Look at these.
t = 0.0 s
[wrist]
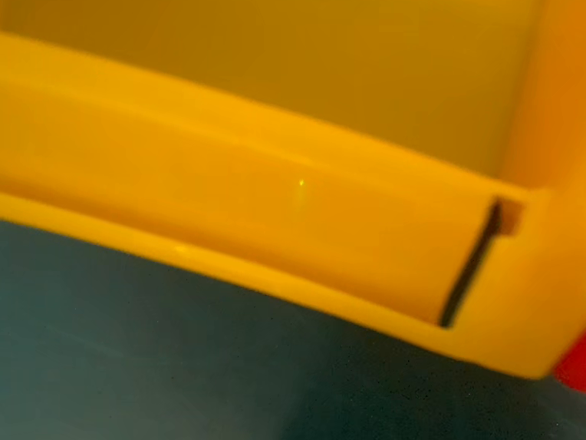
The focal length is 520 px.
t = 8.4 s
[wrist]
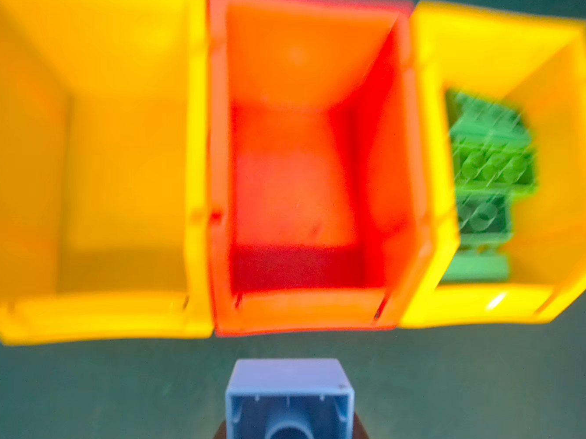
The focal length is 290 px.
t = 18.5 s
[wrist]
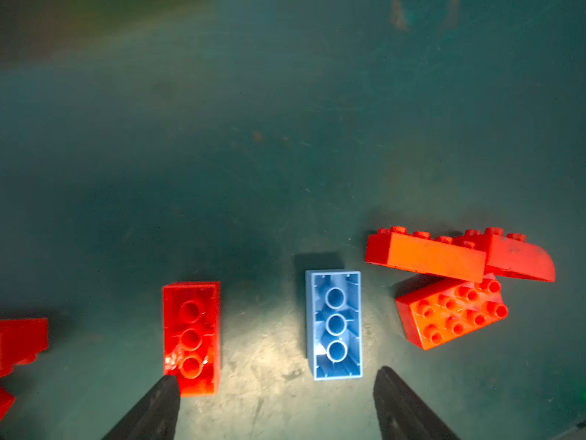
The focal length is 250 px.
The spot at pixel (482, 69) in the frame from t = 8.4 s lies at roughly 22.6 cm from the camera.
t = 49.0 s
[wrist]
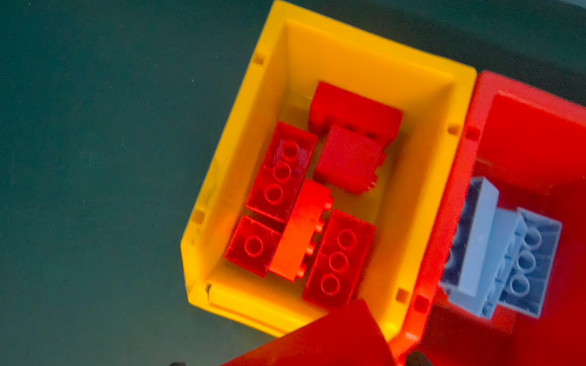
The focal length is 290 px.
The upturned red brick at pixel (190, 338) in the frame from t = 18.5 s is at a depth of 14.7 cm.
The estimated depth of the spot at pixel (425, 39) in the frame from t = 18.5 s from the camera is 20.1 cm.
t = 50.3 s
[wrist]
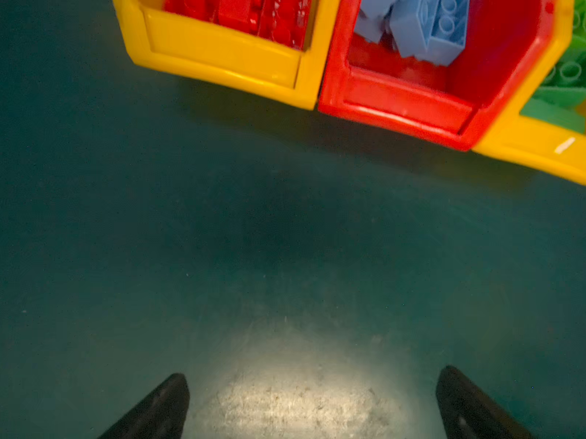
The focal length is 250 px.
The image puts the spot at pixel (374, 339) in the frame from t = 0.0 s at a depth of 10.4 cm.
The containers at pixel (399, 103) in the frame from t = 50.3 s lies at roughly 16.0 cm from the camera.
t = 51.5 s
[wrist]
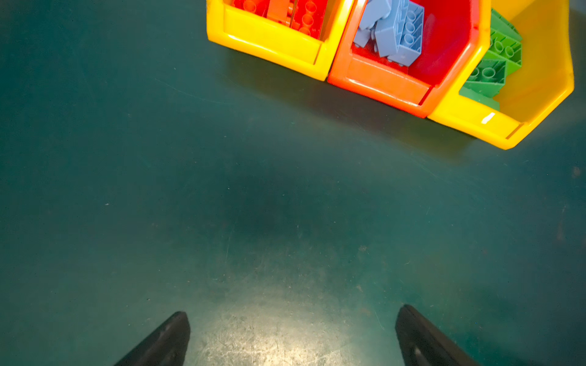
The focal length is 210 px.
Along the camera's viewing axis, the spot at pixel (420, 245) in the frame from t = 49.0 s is 15.3 cm out.
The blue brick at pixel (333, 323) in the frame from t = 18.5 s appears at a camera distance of 16.6 cm.
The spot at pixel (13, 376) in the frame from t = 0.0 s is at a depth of 12.1 cm.
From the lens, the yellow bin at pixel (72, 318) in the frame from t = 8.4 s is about 15.9 cm away.
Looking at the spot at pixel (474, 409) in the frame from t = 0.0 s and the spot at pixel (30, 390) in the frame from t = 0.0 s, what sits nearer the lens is the spot at pixel (474, 409) in the frame from t = 0.0 s.
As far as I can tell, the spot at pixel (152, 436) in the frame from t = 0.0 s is 11.4 cm from the camera.
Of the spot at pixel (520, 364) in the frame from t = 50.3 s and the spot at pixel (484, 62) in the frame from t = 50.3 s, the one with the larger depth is the spot at pixel (520, 364) in the frame from t = 50.3 s.
